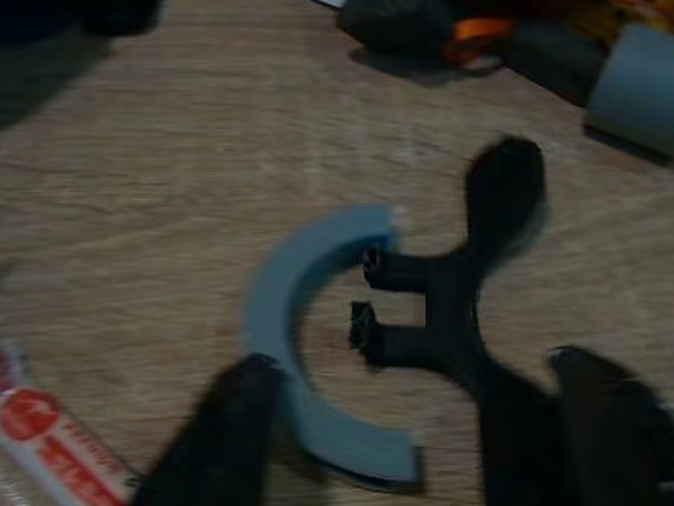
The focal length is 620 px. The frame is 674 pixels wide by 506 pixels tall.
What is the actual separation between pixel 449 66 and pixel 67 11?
13.0cm

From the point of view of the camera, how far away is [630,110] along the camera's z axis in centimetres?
17.5

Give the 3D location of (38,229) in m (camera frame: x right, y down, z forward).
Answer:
(-0.074, -0.006, 0.157)

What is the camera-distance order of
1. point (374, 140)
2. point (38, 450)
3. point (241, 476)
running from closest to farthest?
point (241, 476), point (38, 450), point (374, 140)

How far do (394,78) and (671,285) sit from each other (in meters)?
0.105

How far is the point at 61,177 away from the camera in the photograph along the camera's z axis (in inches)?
6.66

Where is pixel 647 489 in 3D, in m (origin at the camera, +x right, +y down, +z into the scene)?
(0.039, 0.030, 0.075)

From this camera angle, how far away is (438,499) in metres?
0.122

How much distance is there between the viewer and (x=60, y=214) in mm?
161

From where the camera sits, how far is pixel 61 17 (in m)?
0.213

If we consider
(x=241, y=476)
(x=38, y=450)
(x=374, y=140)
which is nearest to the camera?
(x=241, y=476)

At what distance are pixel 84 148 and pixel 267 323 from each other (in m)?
0.081

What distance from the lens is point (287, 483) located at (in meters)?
0.122

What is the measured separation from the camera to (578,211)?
169mm

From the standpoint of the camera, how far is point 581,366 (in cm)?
10.2

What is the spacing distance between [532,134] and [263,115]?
82 mm

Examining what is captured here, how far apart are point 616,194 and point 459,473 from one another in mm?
95

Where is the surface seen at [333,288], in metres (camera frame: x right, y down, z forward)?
(-0.001, 0.009, 0.154)

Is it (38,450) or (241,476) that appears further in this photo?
(38,450)

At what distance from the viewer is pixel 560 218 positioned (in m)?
0.167

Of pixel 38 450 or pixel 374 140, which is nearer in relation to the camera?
pixel 38 450

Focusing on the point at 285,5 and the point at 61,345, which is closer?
the point at 61,345

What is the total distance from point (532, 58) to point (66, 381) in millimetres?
167
